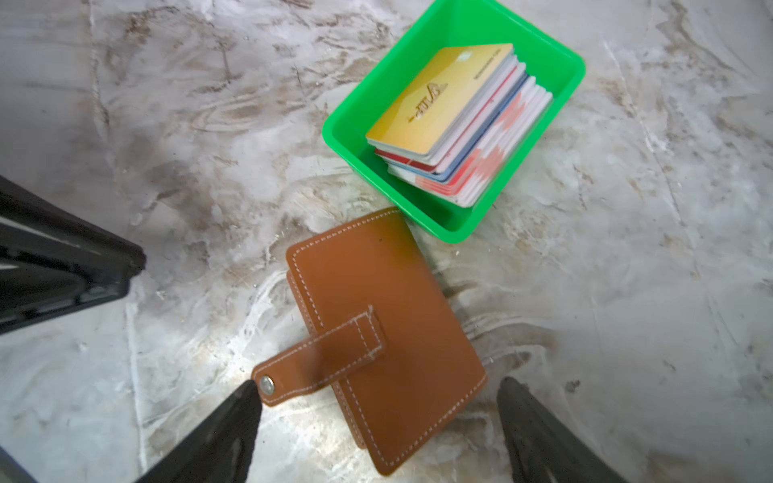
Direction to move the gripper sideways, toward the small green plastic tray at x=457, y=22: right.
The card holder at x=387, y=346 is the target; the vertical direction the small green plastic tray at x=457, y=22 needs to travel in the image is down.
